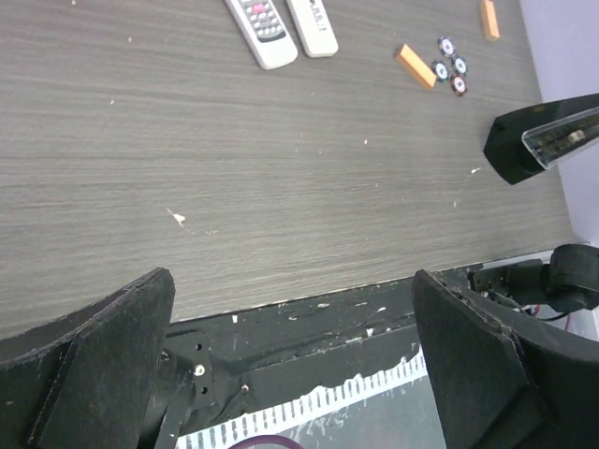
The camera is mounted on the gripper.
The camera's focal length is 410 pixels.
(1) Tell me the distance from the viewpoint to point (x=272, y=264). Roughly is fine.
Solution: Approximately 45 centimeters.
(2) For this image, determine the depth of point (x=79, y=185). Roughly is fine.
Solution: Looks like 36 centimeters.
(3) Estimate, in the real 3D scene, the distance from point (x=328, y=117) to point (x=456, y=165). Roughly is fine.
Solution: Roughly 25 centimeters in a straight line.
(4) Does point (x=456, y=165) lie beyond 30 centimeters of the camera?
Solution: Yep.
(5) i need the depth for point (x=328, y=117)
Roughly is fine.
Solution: Around 52 centimeters.
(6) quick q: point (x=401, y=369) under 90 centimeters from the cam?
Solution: Yep.
